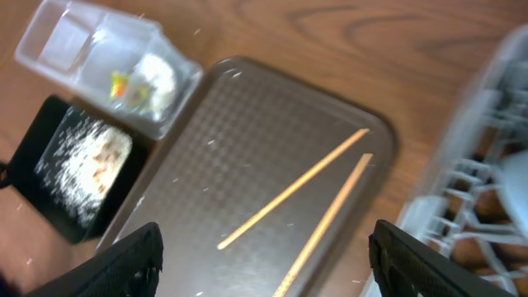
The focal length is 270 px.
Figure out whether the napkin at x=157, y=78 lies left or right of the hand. left
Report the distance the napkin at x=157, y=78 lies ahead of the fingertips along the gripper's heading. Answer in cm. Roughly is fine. 37
